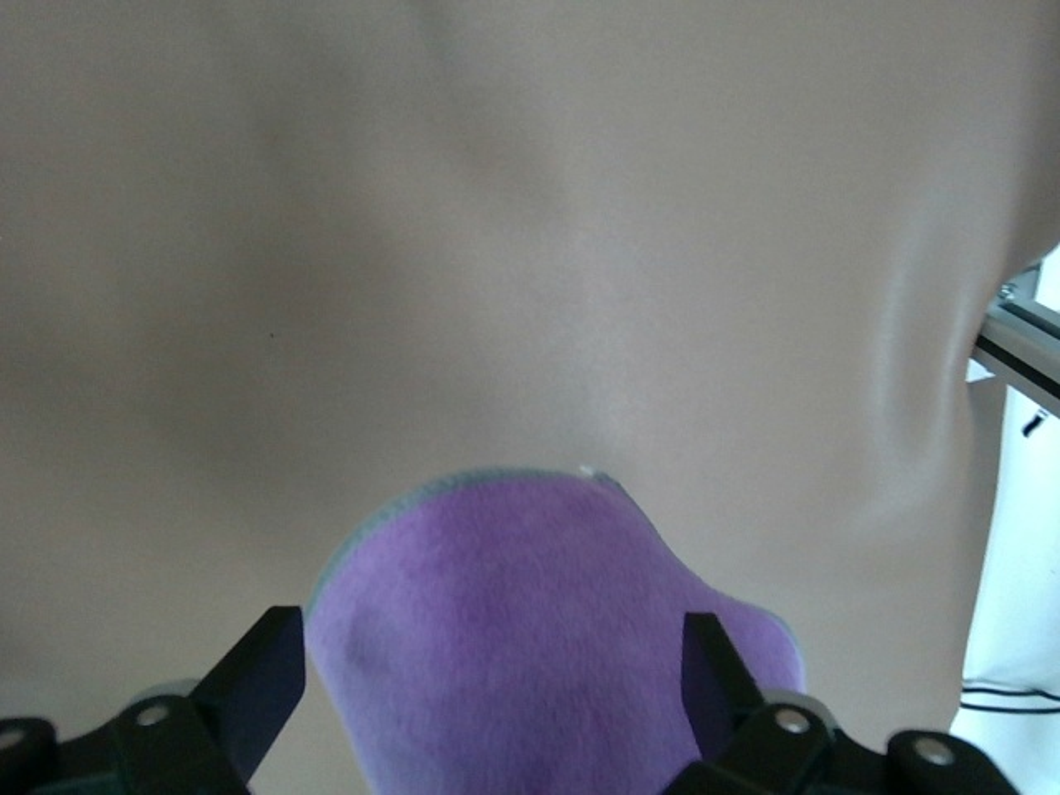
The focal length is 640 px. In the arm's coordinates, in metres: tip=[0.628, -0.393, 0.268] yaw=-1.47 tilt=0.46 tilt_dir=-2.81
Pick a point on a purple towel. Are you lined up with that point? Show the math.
Purple towel: pixel (494, 620)
Spot straight below the gripper: (494, 647)
Gap right in the image: about 0.001 m
Gap up in the image: about 0.001 m
Image right, in the arm's axes = (cos(yaw), sin(yaw)) = (cos(-1.47), sin(-1.47)) = (0.101, -0.995)
Image up, in the arm's axes = (-sin(yaw), cos(yaw)) = (0.995, 0.101)
Move = gap right * image right + gap up * image up = 0.001 * (0.101, -0.995) + 0.001 * (0.995, 0.101) = (0.001, -0.001) m
New position = tip + move = (0.628, -0.393) + (0.001, -0.001) = (0.629, -0.394) m
Distance to move = sqrt(0.001^2 + (-0.001)^2) = 0.001 m
Lined up (within 0.02 m)? 0.001 < 0.02, so yes
